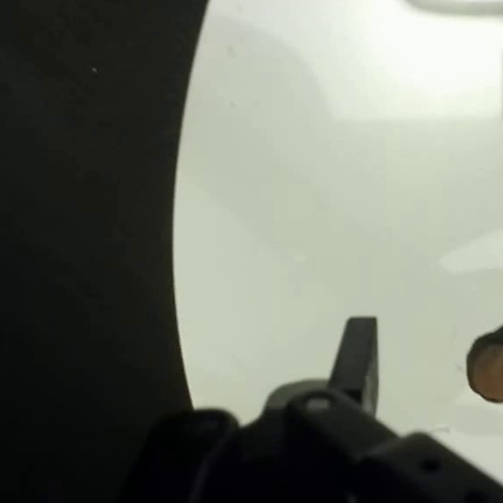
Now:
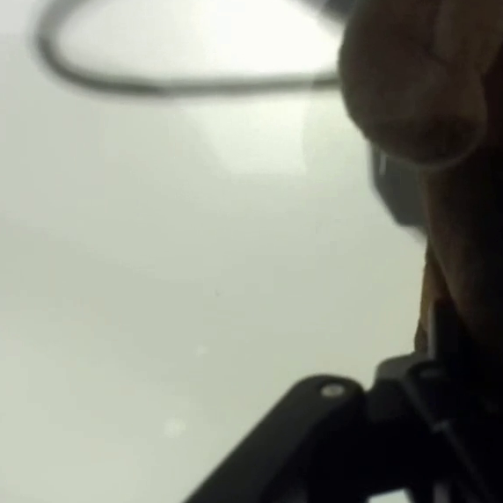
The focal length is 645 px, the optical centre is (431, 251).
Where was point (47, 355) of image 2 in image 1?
[265, 247]
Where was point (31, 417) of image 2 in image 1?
[238, 285]
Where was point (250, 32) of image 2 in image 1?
[475, 76]
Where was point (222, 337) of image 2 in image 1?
[384, 269]
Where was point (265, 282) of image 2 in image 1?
[427, 241]
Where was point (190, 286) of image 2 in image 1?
[376, 228]
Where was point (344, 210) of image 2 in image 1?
[498, 207]
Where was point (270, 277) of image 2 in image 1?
[431, 238]
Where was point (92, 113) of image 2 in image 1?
[355, 100]
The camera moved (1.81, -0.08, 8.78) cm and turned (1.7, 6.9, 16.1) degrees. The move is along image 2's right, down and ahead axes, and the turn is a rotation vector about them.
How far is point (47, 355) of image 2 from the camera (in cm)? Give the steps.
In image 1: (265, 247)
Lens distortion: small
With the camera's turn undone = (265, 247) rotated by (-1.7, -6.9, -16.1) degrees = (188, 325)
Parallax in x = 188 − 47 = 141 px
Pixels from centre = 188 − 431 = -243 px
Depth = (focal length × move right − pixels from centre × move ahead) ÷ parallax = (645 × 1.81 − (-243) × 8.78) ÷ 141 = (1167.45 − (-2133.54)) ÷ 141 = 3300.99 ÷ 141 = 23.4 cm
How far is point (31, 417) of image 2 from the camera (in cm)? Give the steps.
In image 1: (238, 285)
Lens distortion: small
With the camera's turn undone = (238, 285) rotated by (-1.7, -6.9, -16.1) degrees = (171, 372)
Parallax in x = 171 − 31 = 140 px
Pixels from centre = 171 − 431 = -260 px
Depth = (focal length × move right − pixels from centre × move ahead) ÷ parallax = (645 × 1.81 − (-260) × 8.78) ÷ 140 = (1167.45 − (-2282.8)) ÷ 140 = 3450.25 ÷ 140 = 24.6 cm
